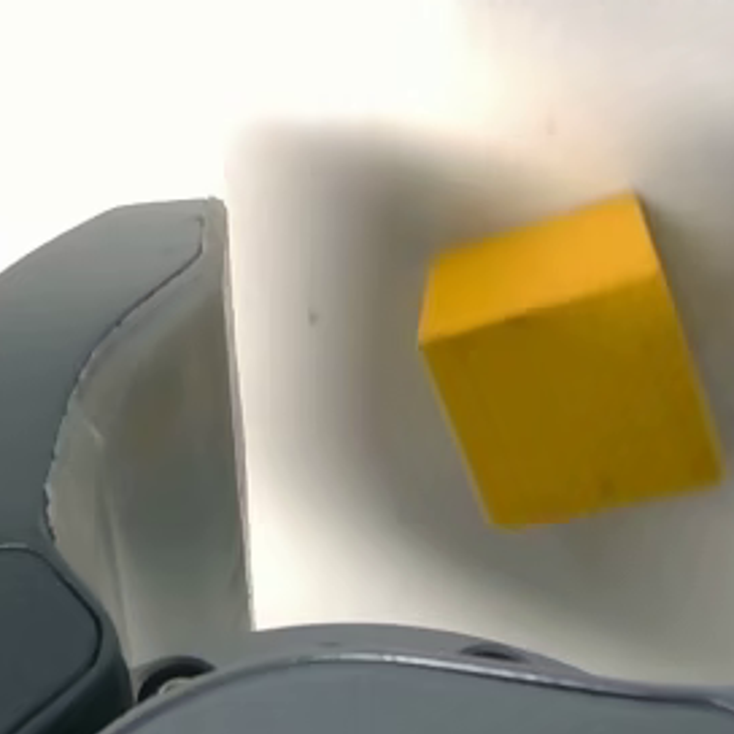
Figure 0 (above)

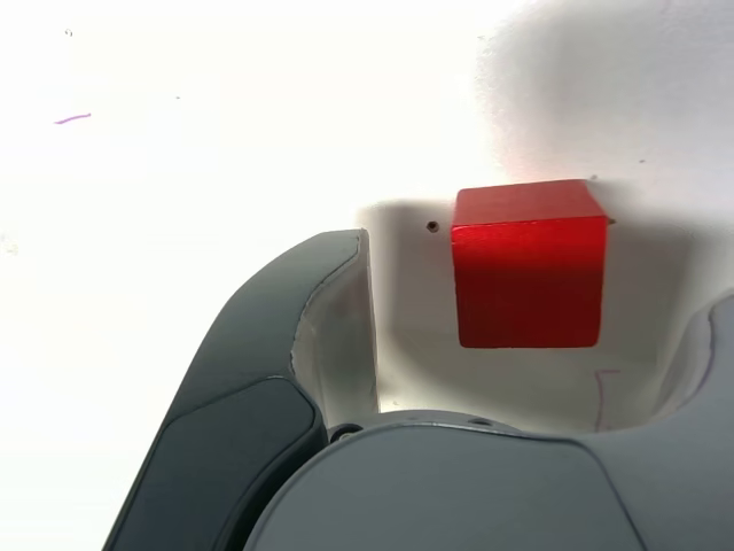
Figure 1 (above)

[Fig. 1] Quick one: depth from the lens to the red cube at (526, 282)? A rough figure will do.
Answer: Maybe 5in.
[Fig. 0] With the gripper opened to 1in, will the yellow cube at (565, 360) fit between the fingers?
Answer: nope
